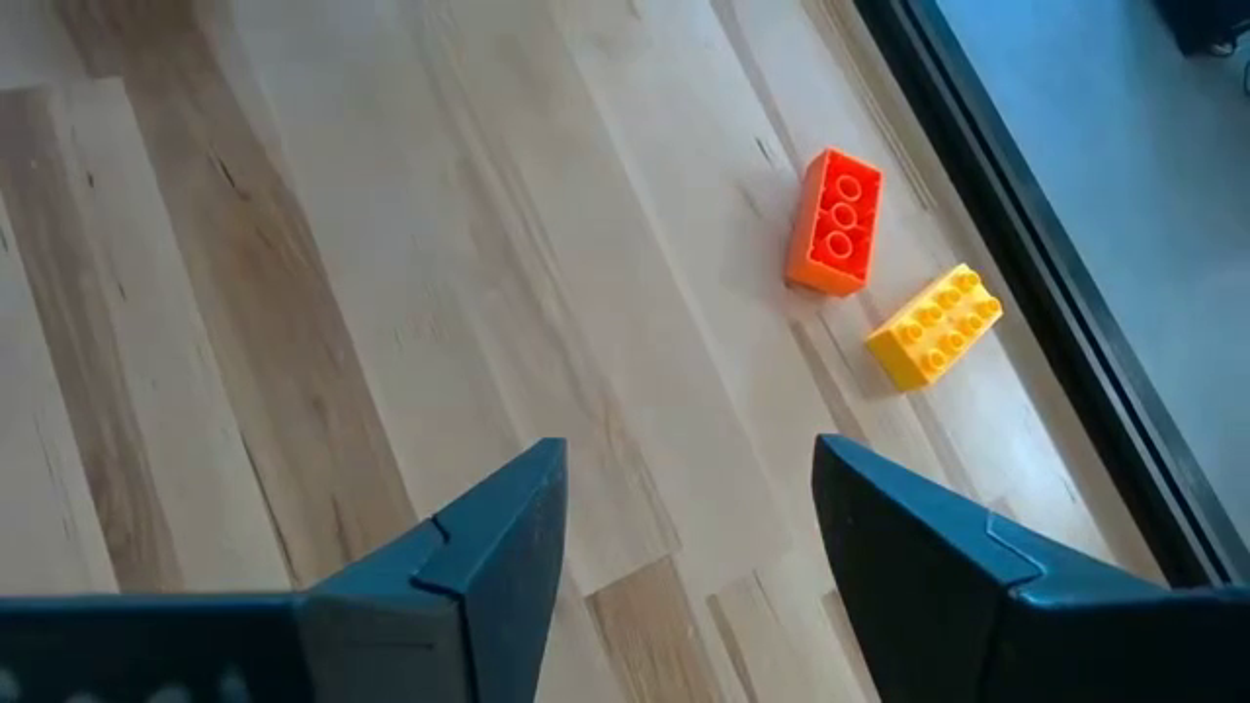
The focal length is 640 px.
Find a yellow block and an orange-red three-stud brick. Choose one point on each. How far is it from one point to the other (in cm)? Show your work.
Yellow block: at (922, 340), depth ≈ 29.7 cm
Orange-red three-stud brick: at (834, 225), depth ≈ 29.9 cm
Difference in the image plane ≈ 6.8 cm
Depth difference = 29.9 − 29.7 = 0.2 cm
Straight-line distance = √(difference in the image plane² + depth difference²) = √(6.8² + 0.2²) = 6.8 cm
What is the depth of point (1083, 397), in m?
0.333
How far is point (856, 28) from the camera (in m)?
0.368
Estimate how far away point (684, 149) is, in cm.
30.8
